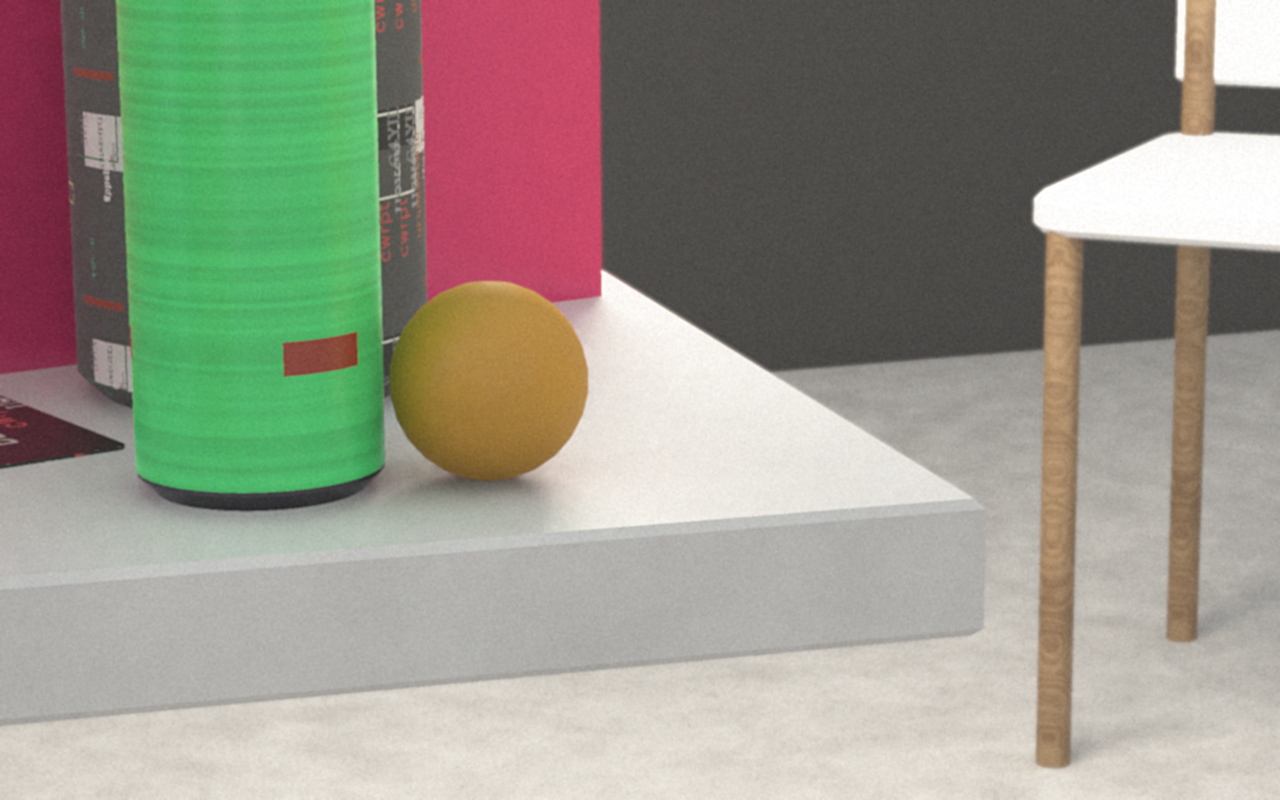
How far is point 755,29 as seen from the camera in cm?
394.2

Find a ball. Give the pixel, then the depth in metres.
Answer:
(488, 380), 0.662 metres

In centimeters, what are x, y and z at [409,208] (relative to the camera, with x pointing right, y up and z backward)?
(-5.5, 4.6, -76.0)

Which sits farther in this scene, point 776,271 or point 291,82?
point 776,271

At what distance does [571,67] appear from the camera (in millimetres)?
878

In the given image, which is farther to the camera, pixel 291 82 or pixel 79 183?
pixel 79 183

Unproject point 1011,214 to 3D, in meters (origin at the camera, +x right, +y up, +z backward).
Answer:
(0.480, 0.240, -4.116)

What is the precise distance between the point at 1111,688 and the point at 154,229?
85.54 inches

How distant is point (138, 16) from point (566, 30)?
0.246 m

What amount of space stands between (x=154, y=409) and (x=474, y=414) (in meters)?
0.066

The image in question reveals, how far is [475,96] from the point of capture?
2.829ft

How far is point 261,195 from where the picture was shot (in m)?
0.643

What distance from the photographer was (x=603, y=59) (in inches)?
152.83

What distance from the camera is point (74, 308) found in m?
0.806

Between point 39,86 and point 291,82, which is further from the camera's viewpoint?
point 39,86

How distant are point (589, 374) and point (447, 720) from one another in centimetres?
190.3

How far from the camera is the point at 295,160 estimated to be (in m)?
0.644

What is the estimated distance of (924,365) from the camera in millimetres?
4079
